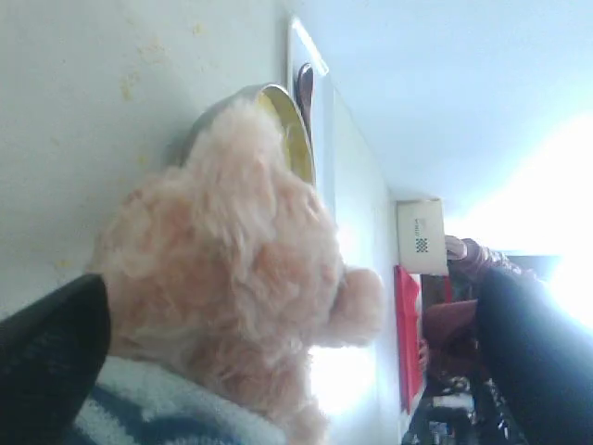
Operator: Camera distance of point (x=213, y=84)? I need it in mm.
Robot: roughly 363 mm
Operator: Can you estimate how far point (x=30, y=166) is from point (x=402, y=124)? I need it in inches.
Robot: roughly 31.3 in
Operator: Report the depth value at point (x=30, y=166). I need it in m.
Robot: roughly 0.203 m
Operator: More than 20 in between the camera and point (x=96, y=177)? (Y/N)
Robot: N
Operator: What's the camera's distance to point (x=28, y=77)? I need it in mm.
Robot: roughly 205 mm
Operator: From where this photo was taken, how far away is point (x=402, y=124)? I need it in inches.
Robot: roughly 35.9 in
